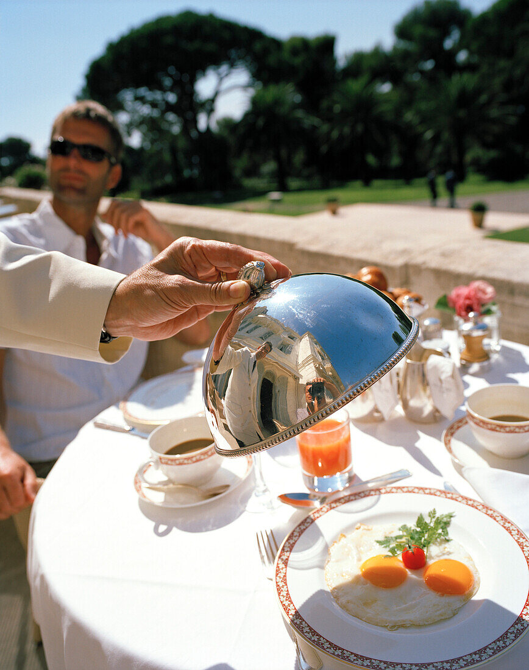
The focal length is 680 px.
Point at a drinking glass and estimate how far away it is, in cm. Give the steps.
Position in the image: (326, 454)
Opposite edges: (321, 490), (339, 409)
Apparent size = sqrt((339 - 321)^2 + (490 - 409)^2) = 83 px
Actual size: about 10.2 cm
Distance from the camera = focal length * actual size / apparent size = 680 * 10.2 / 83 = 83.6 cm
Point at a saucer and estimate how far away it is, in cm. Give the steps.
Position in the image: (189, 497)
Opposite edges: (138, 494), (250, 471)
Apparent size = sqrt((250 - 138)^2 + (494 - 471)^2) = 114 px
Actual size: about 14.6 cm
Distance from the camera = focal length * actual size / apparent size = 680 * 14.6 / 114 = 87.1 cm
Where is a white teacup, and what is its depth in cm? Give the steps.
Position in the image: (183, 451)
Opposite edges: (141, 469), (214, 446)
Apparent size = sqrt((214 - 141)^2 + (469 - 446)^2) = 77 px
Actual size: about 9.8 cm
Distance from the camera = focal length * actual size / apparent size = 680 * 9.8 / 77 = 86.5 cm
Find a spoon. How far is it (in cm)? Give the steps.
Position in the image: (353, 488)
Opposite edges: (281, 502), (410, 474)
Apparent size = sqrt((410 - 281)^2 + (502 - 474)^2) = 132 px
Actual size: about 15.8 cm
Distance from the camera = focal length * actual size / apparent size = 680 * 15.8 / 132 = 81.4 cm
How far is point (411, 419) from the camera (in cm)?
97.2
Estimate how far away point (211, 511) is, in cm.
82.7
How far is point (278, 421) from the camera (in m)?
0.579
